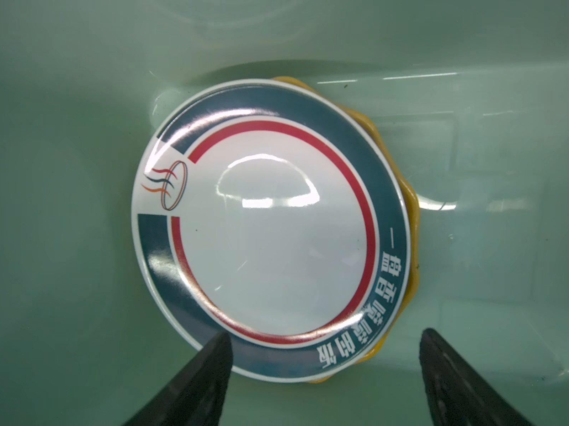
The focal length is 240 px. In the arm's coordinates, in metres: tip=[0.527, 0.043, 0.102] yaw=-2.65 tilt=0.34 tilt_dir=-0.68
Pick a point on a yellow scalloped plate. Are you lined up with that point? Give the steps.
Yellow scalloped plate: pixel (409, 206)
Spot straight below the gripper: (331, 283)
Offset right in the image ≈ 0.041 m
Offset up in the image ≈ 0.046 m
Image right, in the arm's axes = (cos(yaw), sin(yaw)) = (cos(-2.65), sin(-2.65)) = (-0.882, -0.472)
Image up, in the arm's axes = (-sin(yaw), cos(yaw)) = (0.472, -0.882)
Move = offset right × image right + offset up × image up = 0.041 × (-0.882, -0.472) + 0.046 × (0.472, -0.882) = (-0.014, -0.060) m
Target = tip + move = (0.527, 0.043) + (-0.014, -0.060) = (0.513, -0.017) m
Length of the move = √((-0.014)² + (-0.060)²) = 0.062 m
Lined up (within 0.02 m)? 0.062 ≥ 0.02, so no
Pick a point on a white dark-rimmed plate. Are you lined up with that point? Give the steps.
White dark-rimmed plate: pixel (270, 228)
Spot straight below the gripper: (331, 283)
Offset right in the image ≈ -0.038 m
Offset up in the image ≈ 0.031 m
Image right, in the arm's axes = (cos(yaw), sin(yaw)) = (cos(-2.65), sin(-2.65)) = (-0.882, -0.472)
Image up, in the arm's axes = (-sin(yaw), cos(yaw)) = (0.472, -0.882)
Move = offset right × image right + offset up × image up = -0.038 × (-0.882, -0.472) + 0.031 × (0.472, -0.882) = (0.048, -0.009) m
Target = tip + move = (0.527, 0.043) + (0.048, -0.009) = (0.575, 0.034) m
Length of the move = √(0.048² + (-0.009)²) = 0.049 m
Lined up (within 0.02 m)? 0.049 ≥ 0.02, so no
